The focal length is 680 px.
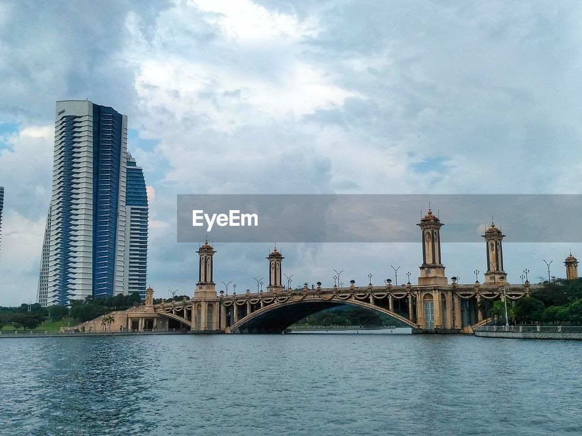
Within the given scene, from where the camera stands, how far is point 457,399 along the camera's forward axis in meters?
32.3

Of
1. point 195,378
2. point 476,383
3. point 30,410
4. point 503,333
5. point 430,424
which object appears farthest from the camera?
point 503,333

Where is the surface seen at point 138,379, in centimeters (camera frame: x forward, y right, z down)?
(4416, -983, 1046)

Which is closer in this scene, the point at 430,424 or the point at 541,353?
the point at 430,424

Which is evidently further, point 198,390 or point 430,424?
point 198,390

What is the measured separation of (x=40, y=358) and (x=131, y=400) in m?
32.9

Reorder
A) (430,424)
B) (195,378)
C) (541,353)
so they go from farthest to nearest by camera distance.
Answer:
(541,353), (195,378), (430,424)

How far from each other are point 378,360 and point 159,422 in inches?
1218

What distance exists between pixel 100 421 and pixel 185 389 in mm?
10865

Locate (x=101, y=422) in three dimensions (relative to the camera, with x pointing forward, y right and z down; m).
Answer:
(28.14, -7.78, 8.41)

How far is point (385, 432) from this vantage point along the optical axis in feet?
82.2

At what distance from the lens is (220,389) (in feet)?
127

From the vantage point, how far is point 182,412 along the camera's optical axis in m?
30.6

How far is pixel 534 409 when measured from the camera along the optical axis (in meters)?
29.0

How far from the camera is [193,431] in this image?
85.2 ft

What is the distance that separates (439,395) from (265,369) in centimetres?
1858

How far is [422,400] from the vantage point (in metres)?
32.2

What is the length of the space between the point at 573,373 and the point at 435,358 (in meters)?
15.7

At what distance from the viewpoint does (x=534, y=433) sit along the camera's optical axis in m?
24.3

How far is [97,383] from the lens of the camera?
138 feet

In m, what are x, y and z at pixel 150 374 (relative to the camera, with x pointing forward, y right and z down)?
(47.60, -9.75, 10.89)

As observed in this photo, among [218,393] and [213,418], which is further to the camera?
[218,393]

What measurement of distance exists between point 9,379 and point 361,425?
2778 centimetres
